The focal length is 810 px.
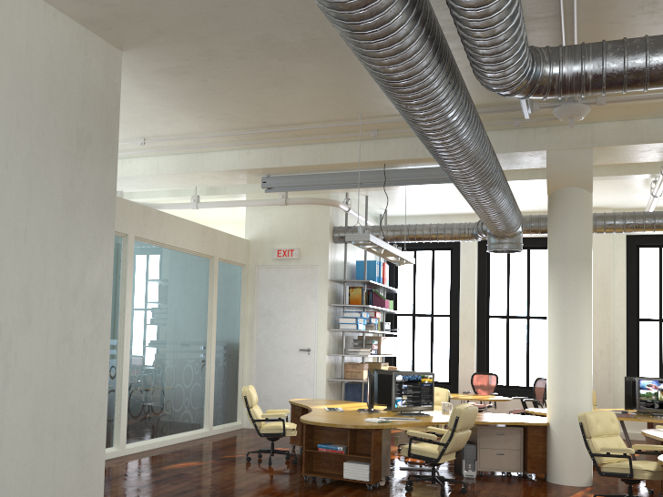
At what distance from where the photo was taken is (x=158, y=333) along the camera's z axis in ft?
38.8

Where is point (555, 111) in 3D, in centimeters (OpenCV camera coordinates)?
(243, -152, 969)

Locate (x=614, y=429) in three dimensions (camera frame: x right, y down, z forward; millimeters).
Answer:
(3007, 1972, 9423)

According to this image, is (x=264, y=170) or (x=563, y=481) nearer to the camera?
(x=563, y=481)

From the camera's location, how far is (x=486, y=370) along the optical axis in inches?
699

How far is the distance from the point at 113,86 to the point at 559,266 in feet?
20.2

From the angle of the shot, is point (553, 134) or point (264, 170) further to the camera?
point (264, 170)

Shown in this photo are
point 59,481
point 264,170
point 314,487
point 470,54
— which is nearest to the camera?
point 470,54

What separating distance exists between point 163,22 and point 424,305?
17683 millimetres

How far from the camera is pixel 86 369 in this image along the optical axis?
709 cm

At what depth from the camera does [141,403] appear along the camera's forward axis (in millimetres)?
11266

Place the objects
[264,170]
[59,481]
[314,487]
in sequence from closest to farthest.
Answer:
[59,481]
[314,487]
[264,170]

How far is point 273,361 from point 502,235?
4715 mm

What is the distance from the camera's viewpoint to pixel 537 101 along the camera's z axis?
975 cm

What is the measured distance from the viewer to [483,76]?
554cm

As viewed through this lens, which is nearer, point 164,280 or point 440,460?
point 440,460

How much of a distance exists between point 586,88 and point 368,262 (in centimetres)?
1045

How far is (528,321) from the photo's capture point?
1765cm

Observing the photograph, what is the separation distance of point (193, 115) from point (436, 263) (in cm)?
1493

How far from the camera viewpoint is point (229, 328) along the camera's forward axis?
47.4 feet

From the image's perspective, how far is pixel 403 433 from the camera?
1541cm

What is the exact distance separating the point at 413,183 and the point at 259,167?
2.19 meters

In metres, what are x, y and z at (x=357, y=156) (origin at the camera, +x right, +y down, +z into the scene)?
(0.33, -1.27, 11.46)
